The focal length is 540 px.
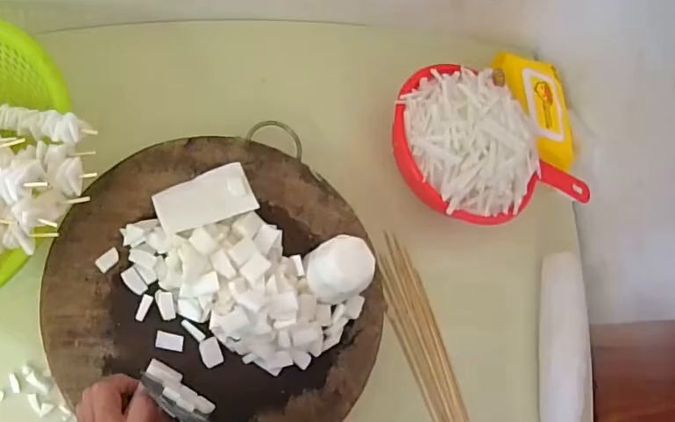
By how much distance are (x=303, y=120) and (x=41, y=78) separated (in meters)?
0.284

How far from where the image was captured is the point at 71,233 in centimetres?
45.8

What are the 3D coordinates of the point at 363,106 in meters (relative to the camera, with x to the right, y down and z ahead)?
(0.034, -0.124, 0.638)

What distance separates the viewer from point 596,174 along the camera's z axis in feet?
2.272

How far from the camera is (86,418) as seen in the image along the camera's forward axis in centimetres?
38.9

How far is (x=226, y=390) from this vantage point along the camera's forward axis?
471 mm

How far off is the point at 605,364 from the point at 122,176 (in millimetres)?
651

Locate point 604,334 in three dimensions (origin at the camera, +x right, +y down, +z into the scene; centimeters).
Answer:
(37.8, 14.5, 67.1)

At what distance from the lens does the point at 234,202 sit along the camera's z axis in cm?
49.6

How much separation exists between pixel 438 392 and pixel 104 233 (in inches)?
15.84

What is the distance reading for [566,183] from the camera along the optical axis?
2.071 ft

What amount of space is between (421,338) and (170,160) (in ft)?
1.088

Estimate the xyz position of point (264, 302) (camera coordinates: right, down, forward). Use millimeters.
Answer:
(-63, 80, 463)

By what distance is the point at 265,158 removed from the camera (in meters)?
0.548

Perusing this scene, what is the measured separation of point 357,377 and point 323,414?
2.01 inches

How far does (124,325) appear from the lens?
17.78 inches

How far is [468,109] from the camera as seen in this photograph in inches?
21.66
